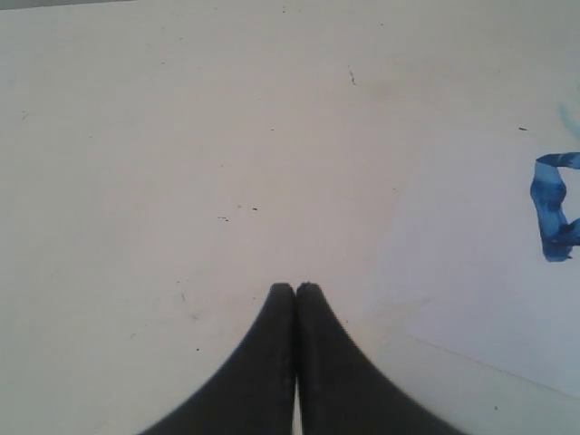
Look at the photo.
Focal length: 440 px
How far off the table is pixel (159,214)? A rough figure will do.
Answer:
0.00 m
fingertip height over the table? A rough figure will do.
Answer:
0.13 m
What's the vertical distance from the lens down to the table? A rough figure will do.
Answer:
0.23 m
